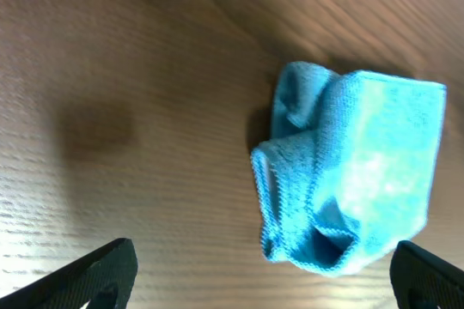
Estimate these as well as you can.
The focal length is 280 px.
Measured against the claw, the blue cloth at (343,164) lies right.
The blue cloth lies at roughly 165 mm from the camera.
